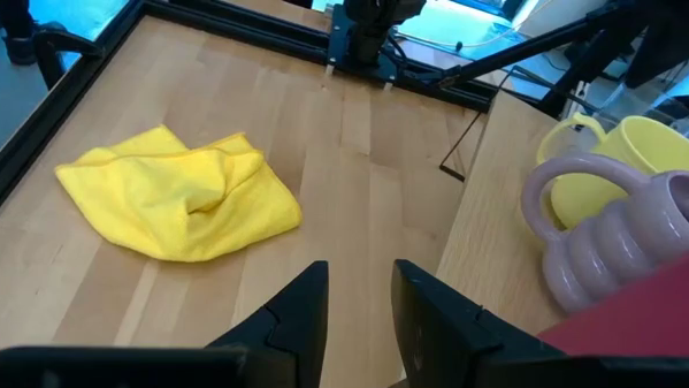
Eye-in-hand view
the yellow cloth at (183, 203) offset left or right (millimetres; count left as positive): +146
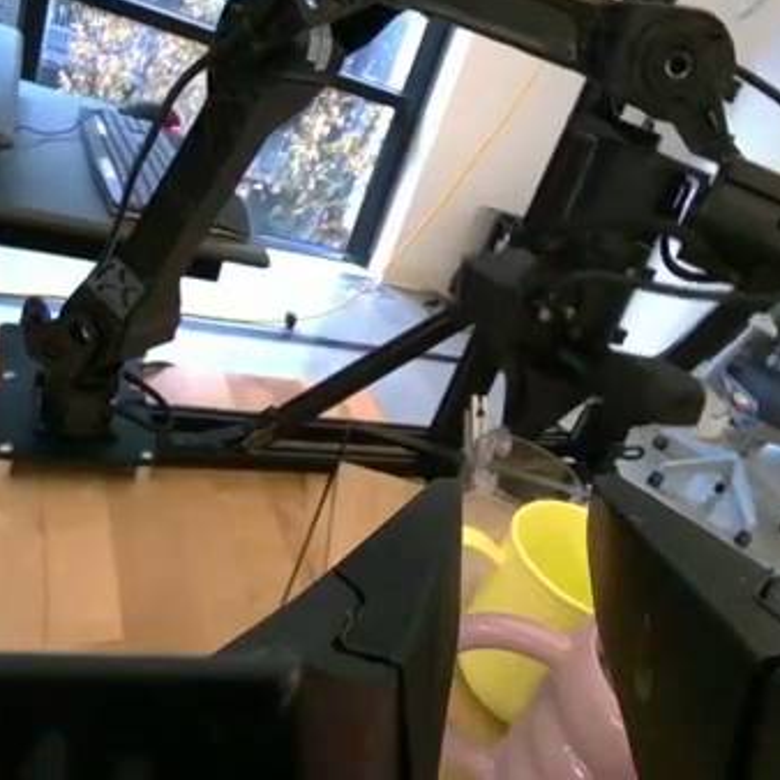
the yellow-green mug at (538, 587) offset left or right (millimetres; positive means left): -31
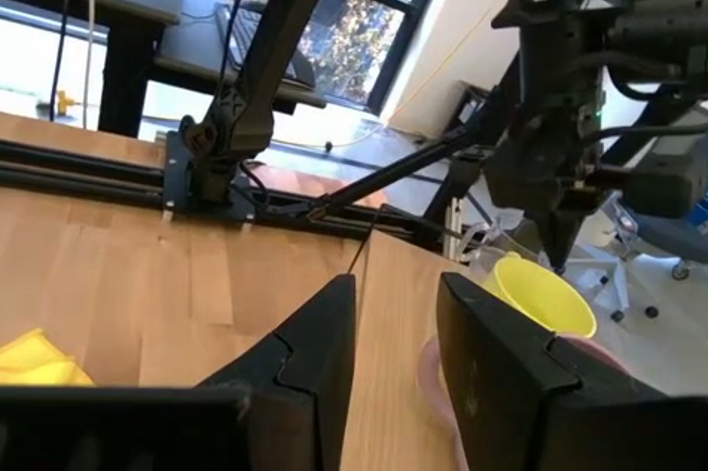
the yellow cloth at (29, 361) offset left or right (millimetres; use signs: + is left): +284
